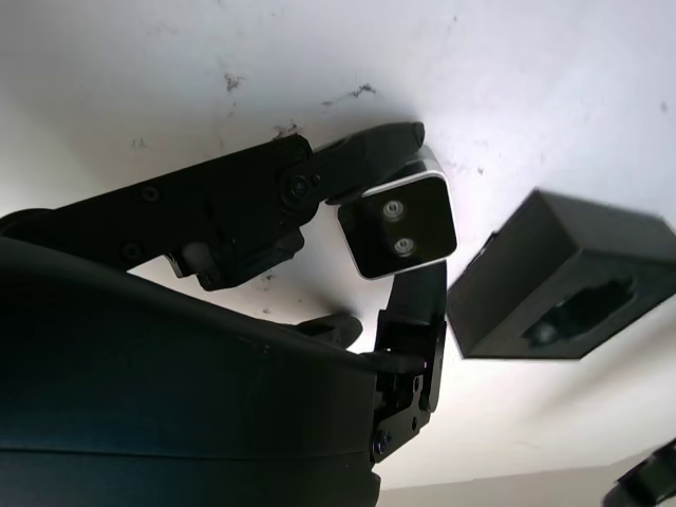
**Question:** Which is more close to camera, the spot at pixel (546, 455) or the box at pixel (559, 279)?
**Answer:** the box at pixel (559, 279)

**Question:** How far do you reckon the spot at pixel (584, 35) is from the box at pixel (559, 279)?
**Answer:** 91 mm

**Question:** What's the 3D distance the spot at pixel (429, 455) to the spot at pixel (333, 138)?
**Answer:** 479 mm

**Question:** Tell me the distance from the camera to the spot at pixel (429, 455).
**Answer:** 514 mm

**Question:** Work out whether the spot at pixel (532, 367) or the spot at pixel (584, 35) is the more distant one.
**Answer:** the spot at pixel (532, 367)

